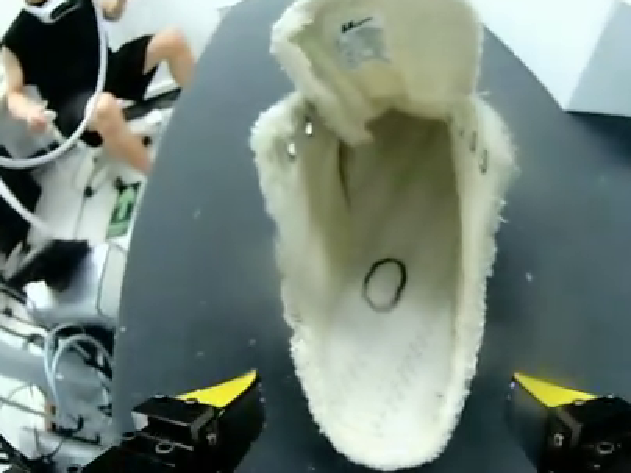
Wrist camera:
The depth of pixel (214, 342) is 0.184 m.
Between pixel (352, 231) and the shoe at (380, 253), the distance is 0.021 m.
Going straight from pixel (214, 342) to pixel (463, 106) covers 0.183 m.
Pixel (400, 328) appears at a camera distance of 0.155 m.
Depth-wise, of the shoe at (380, 253) and pixel (102, 289), the nearer is the shoe at (380, 253).
Comparing pixel (434, 17) and pixel (352, 231), the more distant object is pixel (352, 231).
